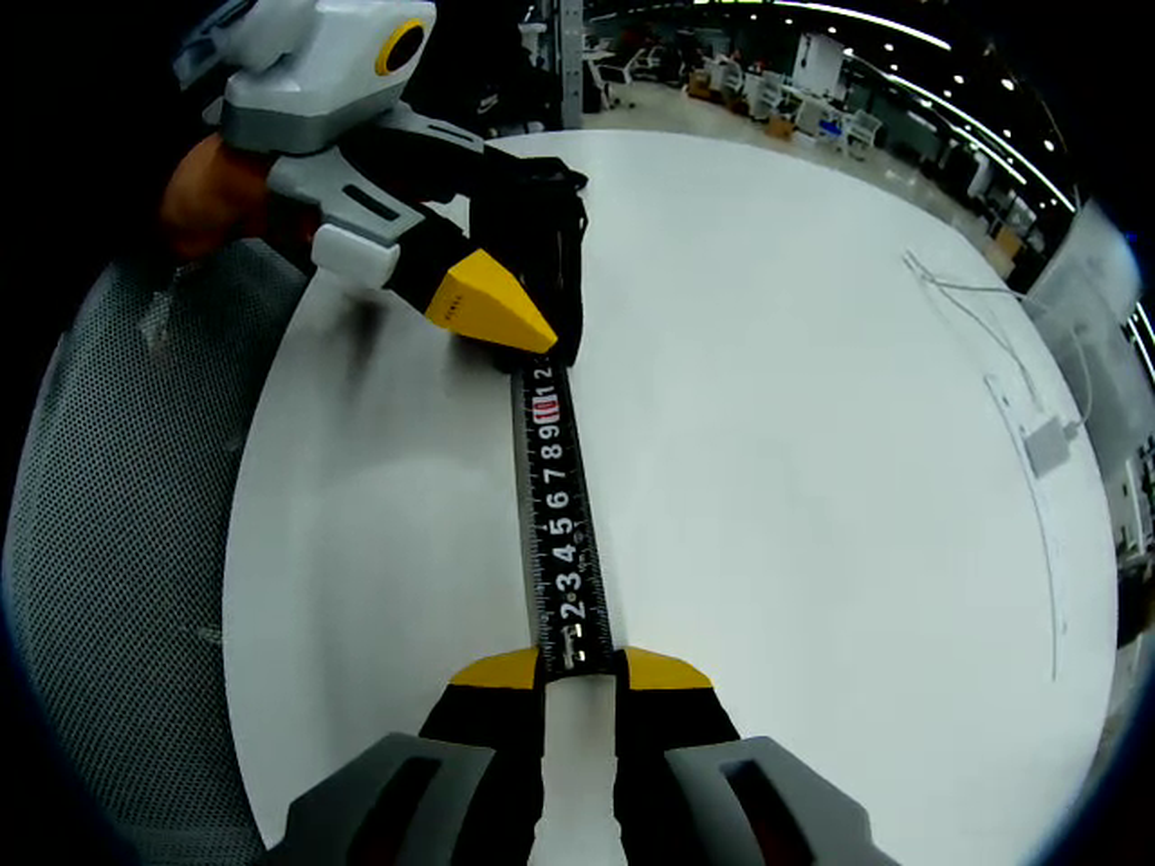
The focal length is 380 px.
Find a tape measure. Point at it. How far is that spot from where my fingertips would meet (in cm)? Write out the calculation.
Where the fingertips would meet: pixel (592, 634), depth: about 12.5 cm
Tape measure: pixel (563, 567), depth: about 11.5 cm
Forward = object depth - fingertip depth = 11.5 - 12.5 = -1.0 cm
Right of the fingertips: about -0.9 cm
Down from the fingertips: about -2.8 cm
Total distance = sqrt(forward^2 + right^2 + down^2) = sqrt((-1.0)^2 + (-0.9)^2 + (-2.8)^2) = 3.1 cm
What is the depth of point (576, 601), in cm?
11.2
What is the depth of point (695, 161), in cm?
29.1
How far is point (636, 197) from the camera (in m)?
0.243
